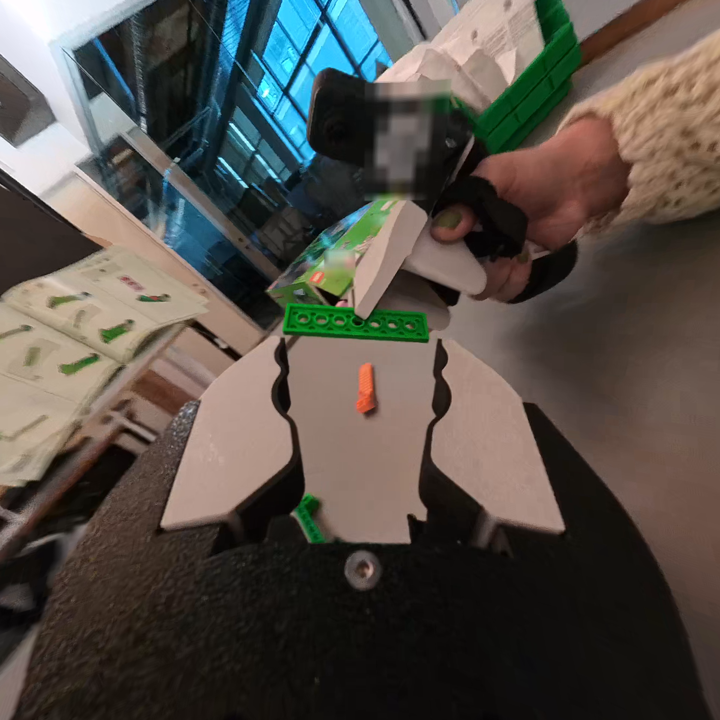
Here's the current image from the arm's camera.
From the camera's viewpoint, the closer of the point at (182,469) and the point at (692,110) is the point at (182,469).
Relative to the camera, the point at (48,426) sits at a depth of 37.6 cm.
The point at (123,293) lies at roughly 48.4 cm from the camera.
